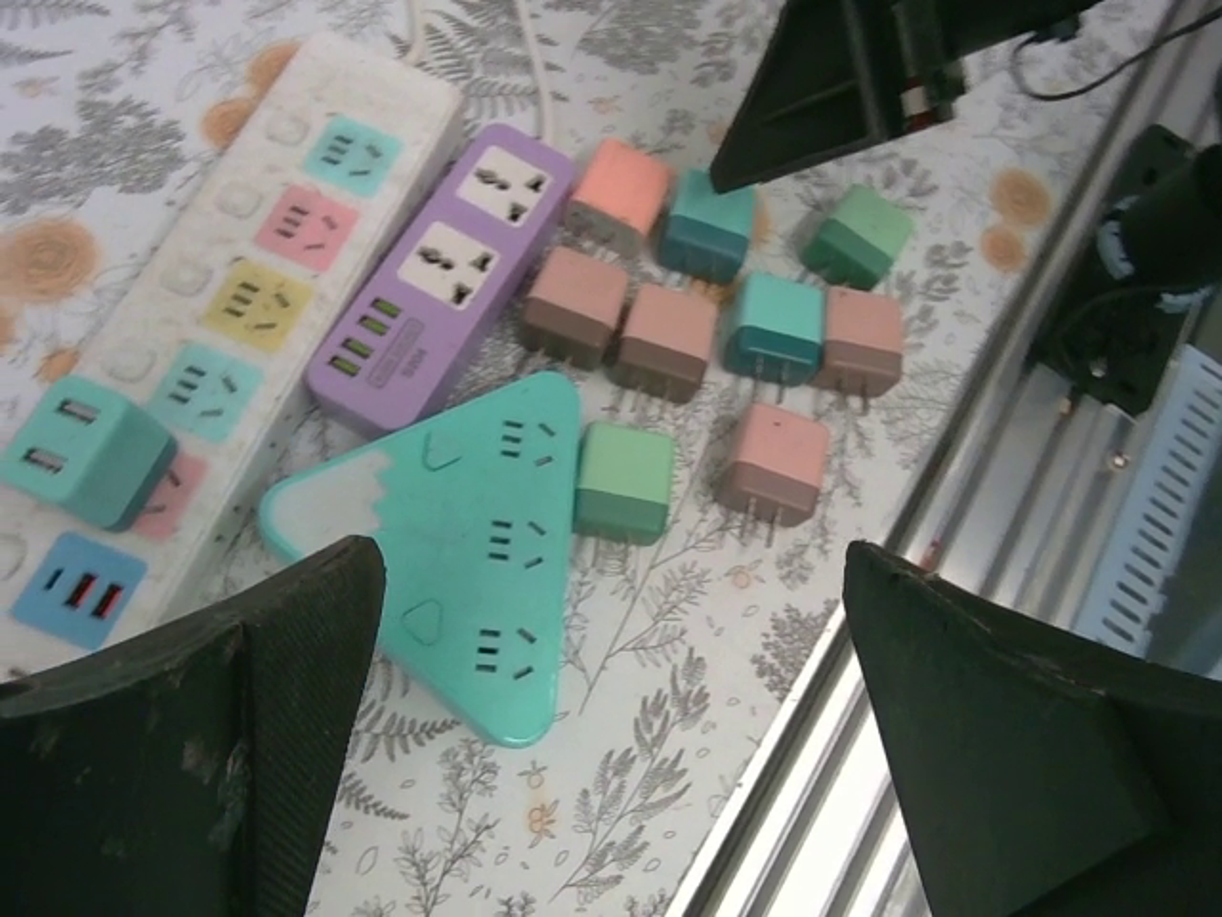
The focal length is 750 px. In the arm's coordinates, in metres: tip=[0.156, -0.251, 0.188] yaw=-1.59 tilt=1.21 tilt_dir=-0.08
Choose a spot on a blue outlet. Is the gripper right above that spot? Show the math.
Blue outlet: pixel (79, 593)
Going straight down, the gripper lands at: (549, 635)
Error right in the image ≈ -0.169 m
Error up in the image ≈ 0.009 m
Image right, in the arm's axes = (cos(yaw), sin(yaw)) = (cos(-1.59), sin(-1.59)) = (-0.019, -1.000)
Image up, in the arm's axes = (-sin(yaw), cos(yaw)) = (1.000, -0.019)
Move = error right · image right + error up · image up = -0.169 · (-0.019, -1.000) + 0.009 · (1.000, -0.019) = (0.012, 0.169) m
New position = tip + move = (0.156, -0.251) + (0.012, 0.169) = (0.168, -0.082) m
Distance to move = √(0.012² + 0.169²) = 0.169 m
Lined up (within 0.02 m)? 0.169 ≥ 0.02, so no
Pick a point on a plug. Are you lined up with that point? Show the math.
Plug: pixel (90, 453)
Going straight down, the gripper lands at: (549, 635)
Error right in the image ≈ -0.152 m
Error up in the image ≈ 0.046 m
Image right, in the arm's axes = (cos(yaw), sin(yaw)) = (cos(-1.59), sin(-1.59)) = (-0.019, -1.000)
Image up, in the arm's axes = (-sin(yaw), cos(yaw)) = (1.000, -0.019)
Move = error right · image right + error up · image up = -0.152 · (-0.019, -1.000) + 0.046 · (1.000, -0.019) = (0.049, 0.151) m
New position = tip + move = (0.156, -0.251) + (0.049, 0.151) = (0.205, -0.100) m
Distance to move = √(0.049² + 0.151²) = 0.159 m
Lined up (within 0.02 m)? 0.159 ≥ 0.02, so no
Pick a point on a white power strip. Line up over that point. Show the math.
White power strip: pixel (214, 335)
Going straight down, the gripper lands at: (549, 635)
Error right in the image ≈ -0.140 m
Error up in the image ≈ 0.113 m
Image right, in the arm's axes = (cos(yaw), sin(yaw)) = (cos(-1.59), sin(-1.59)) = (-0.019, -1.000)
Image up, in the arm's axes = (-sin(yaw), cos(yaw)) = (1.000, -0.019)
Move = error right · image right + error up · image up = -0.140 · (-0.019, -1.000) + 0.113 · (1.000, -0.019) = (0.116, 0.138) m
New position = tip + move = (0.156, -0.251) + (0.116, 0.138) = (0.272, -0.113) m
Distance to move = √(0.116² + 0.138²) = 0.180 m
Lined up before the move (within 0.02 m)? 0.180 ≥ 0.02, so no
